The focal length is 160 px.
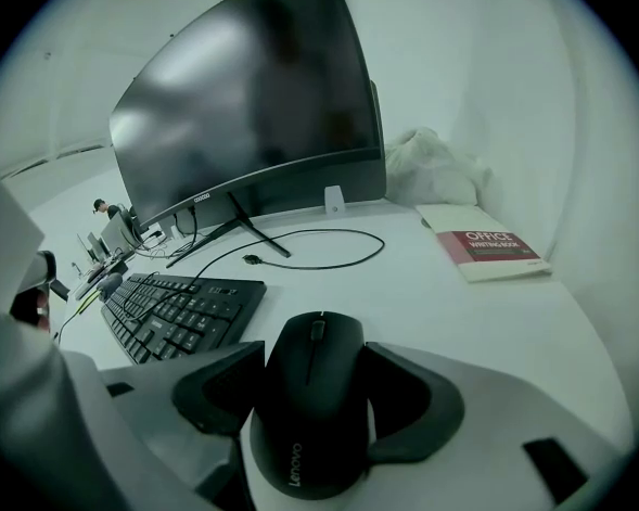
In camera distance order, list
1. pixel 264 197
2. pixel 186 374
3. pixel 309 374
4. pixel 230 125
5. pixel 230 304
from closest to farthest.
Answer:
pixel 186 374 → pixel 309 374 → pixel 230 304 → pixel 230 125 → pixel 264 197

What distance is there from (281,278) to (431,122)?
0.66m

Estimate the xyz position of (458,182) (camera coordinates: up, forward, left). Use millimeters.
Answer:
(143, 250, -270)

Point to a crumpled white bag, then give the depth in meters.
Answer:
[436,167], 0.260 meters

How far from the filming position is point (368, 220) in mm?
280

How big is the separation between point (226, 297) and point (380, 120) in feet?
0.90

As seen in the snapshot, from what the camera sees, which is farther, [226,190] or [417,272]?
[226,190]

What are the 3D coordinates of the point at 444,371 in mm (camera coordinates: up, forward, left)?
(-51, 53, -55)

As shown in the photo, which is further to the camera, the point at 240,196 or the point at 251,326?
the point at 240,196

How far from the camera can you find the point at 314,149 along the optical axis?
196 mm

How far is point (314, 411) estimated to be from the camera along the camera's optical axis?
0.221 ft

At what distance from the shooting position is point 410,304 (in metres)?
0.13

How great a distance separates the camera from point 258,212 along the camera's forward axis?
0.40 metres

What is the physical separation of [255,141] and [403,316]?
0.28 metres

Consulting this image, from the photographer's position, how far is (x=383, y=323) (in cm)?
12.2

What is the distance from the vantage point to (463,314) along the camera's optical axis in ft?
0.35

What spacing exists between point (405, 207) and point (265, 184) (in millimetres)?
306

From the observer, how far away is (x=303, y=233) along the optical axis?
0.29m
